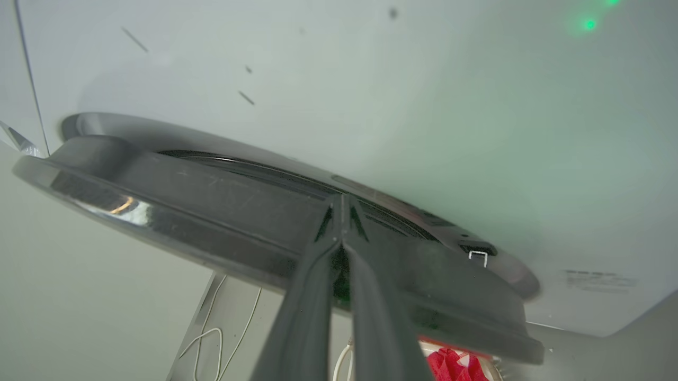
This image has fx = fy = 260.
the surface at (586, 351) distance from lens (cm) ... 44.5
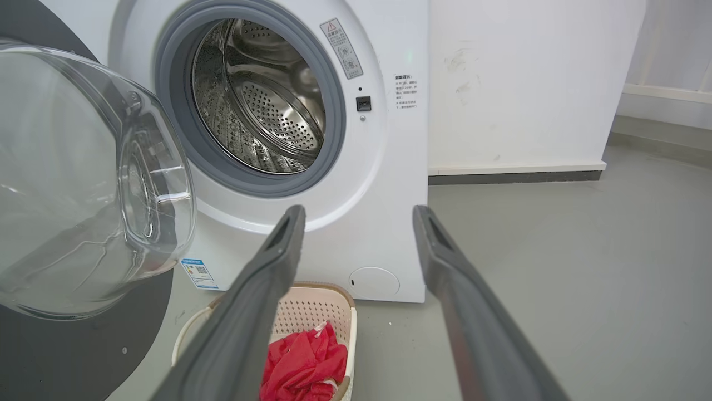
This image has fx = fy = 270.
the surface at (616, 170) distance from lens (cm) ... 103.7
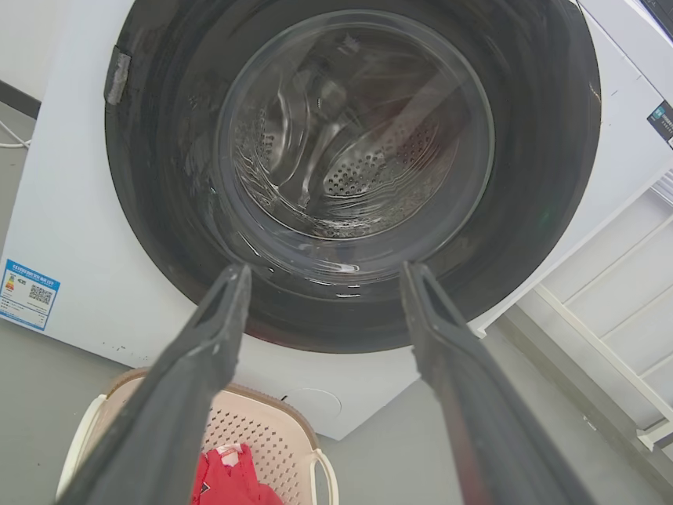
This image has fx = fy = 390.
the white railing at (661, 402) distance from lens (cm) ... 167.4
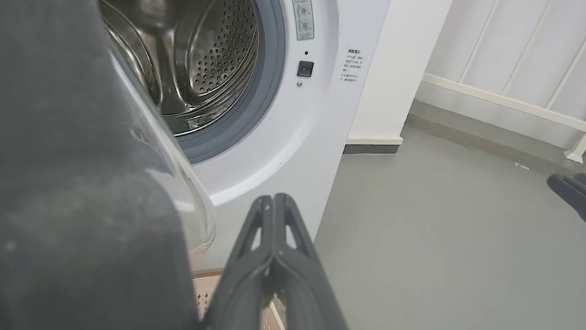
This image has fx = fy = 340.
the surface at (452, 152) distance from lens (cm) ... 161.3
